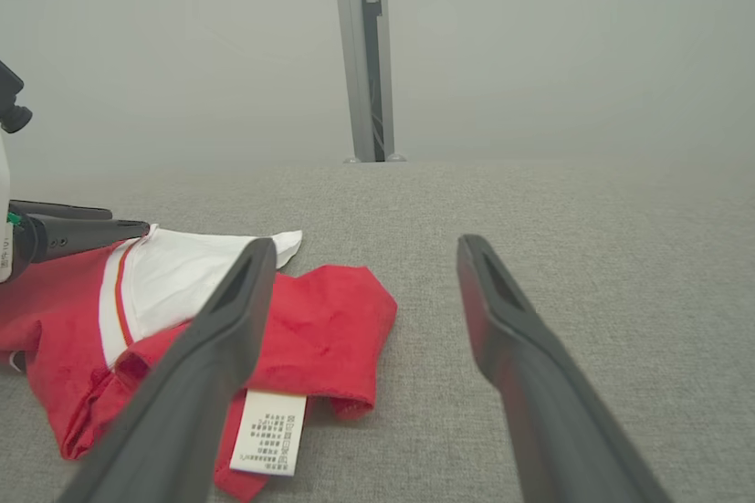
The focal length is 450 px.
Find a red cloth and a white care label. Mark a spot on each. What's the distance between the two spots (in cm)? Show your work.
Red cloth: pixel (34, 314), depth ≈ 23.0 cm
White care label: pixel (269, 428), depth ≈ 17.7 cm
Difference in the image plane ≈ 13.7 cm
Depth difference = 23.0 - 17.7 = 5.3 cm
Straight-line distance = sqrt(difference in the image plane^2 + depth difference^2) = sqrt(13.7^2 + 5.3^2) = 14.7 cm
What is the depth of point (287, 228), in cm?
34.1
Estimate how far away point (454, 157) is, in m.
0.754
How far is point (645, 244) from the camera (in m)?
0.292
